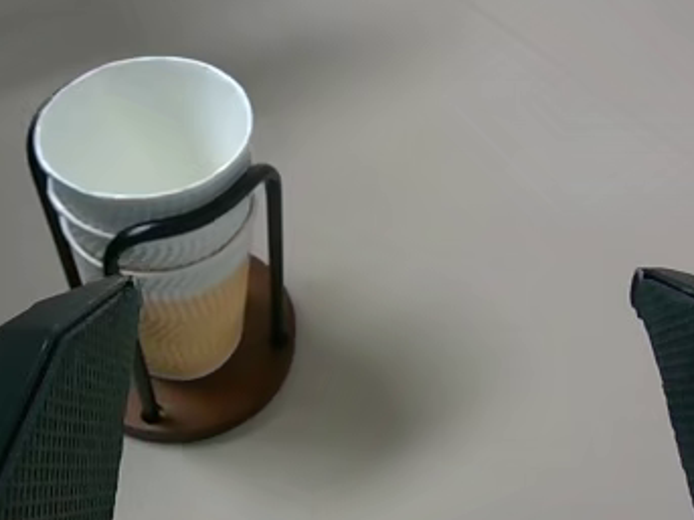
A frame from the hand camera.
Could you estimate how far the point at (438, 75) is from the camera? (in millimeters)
491 mm.
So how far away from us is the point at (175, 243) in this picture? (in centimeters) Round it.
26 cm.
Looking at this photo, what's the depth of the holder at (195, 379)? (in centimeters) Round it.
34 cm.
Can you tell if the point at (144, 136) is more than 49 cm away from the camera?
No.
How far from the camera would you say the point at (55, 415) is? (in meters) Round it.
0.07 m.
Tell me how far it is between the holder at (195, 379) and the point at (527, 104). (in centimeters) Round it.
27 cm.
